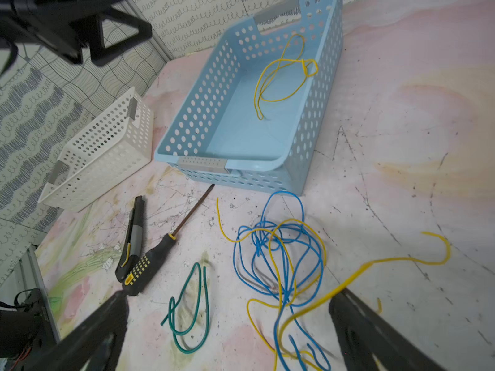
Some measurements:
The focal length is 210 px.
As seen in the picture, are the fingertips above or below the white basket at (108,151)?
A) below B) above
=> A
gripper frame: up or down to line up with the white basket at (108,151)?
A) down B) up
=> A
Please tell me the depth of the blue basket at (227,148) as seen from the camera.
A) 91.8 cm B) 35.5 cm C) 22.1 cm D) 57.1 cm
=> B
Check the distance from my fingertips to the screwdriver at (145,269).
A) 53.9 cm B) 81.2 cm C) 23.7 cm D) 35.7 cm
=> C
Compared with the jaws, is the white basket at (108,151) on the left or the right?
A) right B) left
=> B
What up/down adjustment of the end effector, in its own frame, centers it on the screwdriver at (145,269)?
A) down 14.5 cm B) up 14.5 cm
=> A
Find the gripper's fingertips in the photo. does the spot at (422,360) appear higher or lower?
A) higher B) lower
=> B
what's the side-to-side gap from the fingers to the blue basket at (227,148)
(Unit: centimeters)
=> left 0.3 cm
